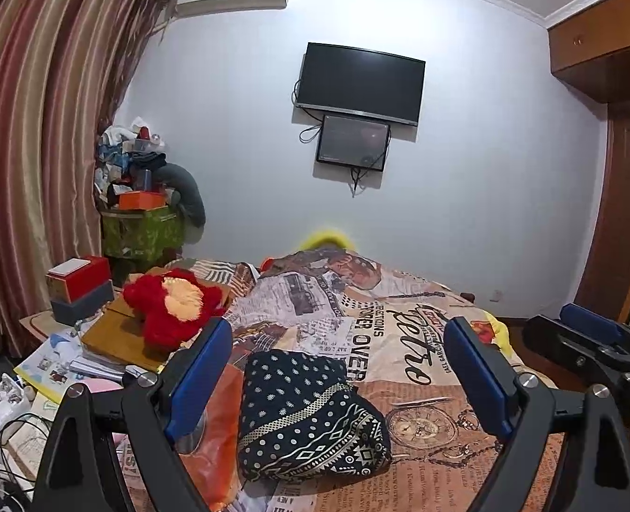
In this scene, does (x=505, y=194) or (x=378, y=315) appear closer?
(x=378, y=315)

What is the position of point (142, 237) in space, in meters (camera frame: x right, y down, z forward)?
(-0.990, -0.089, 1.432)

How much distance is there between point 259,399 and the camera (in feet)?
1.237

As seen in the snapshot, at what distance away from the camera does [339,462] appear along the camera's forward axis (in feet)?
0.996

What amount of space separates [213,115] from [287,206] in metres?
0.793

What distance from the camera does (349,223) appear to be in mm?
1783

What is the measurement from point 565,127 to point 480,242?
1.220 metres

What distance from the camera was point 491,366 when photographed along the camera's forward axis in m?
0.075

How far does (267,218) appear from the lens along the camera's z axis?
1814 millimetres

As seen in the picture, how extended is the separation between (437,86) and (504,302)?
5.409ft

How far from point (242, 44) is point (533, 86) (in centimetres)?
208.8

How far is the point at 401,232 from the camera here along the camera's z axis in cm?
176.9

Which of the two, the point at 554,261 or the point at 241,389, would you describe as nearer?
the point at 241,389

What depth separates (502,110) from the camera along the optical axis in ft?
4.746

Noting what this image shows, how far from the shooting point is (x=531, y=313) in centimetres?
184.7

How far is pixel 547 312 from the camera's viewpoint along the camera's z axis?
182.8 centimetres

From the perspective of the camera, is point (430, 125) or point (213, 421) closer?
point (213, 421)

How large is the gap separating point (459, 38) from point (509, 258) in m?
1.618

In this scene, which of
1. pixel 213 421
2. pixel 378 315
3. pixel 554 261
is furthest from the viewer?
pixel 554 261

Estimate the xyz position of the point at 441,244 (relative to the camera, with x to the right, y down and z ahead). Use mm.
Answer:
(829, -70, 1766)

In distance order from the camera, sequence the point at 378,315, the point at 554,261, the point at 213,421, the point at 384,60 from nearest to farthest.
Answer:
the point at 213,421 → the point at 378,315 → the point at 384,60 → the point at 554,261

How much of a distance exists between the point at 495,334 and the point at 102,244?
6.745ft

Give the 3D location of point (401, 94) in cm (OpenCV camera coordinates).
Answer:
(49.6, -95.5, 144.7)
